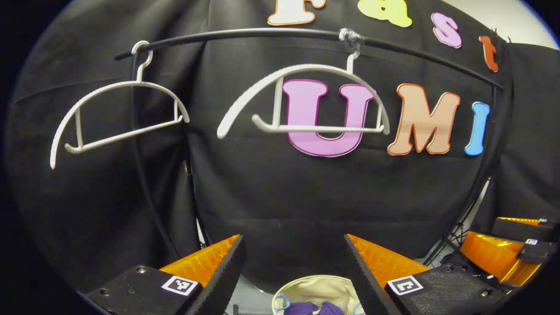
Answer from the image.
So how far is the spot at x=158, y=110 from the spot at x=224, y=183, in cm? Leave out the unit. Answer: 36
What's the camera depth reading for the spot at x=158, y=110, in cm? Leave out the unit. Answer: 47
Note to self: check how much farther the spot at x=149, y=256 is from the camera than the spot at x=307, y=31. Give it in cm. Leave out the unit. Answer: 21
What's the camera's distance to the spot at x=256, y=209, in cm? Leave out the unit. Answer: 71
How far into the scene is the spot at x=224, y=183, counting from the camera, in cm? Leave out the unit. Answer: 68
